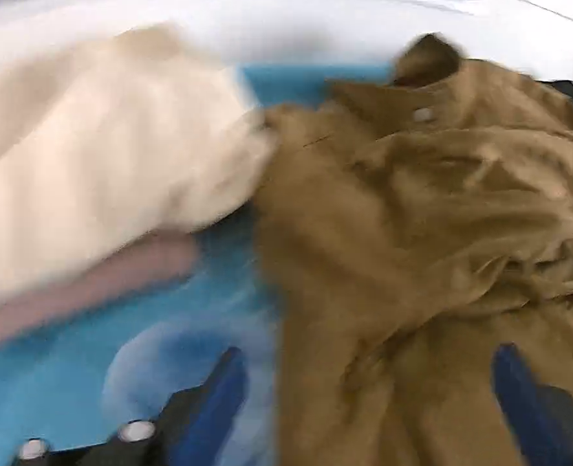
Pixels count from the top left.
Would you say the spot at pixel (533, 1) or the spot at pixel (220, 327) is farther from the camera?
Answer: The spot at pixel (533, 1)
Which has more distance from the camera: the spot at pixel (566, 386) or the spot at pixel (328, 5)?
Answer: The spot at pixel (328, 5)
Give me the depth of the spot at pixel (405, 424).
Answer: 163mm
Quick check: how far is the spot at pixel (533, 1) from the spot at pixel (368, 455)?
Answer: 628mm
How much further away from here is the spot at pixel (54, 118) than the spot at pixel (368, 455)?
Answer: 30mm
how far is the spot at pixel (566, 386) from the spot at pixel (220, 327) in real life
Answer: 202mm
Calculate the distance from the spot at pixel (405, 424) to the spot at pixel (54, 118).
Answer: 232mm
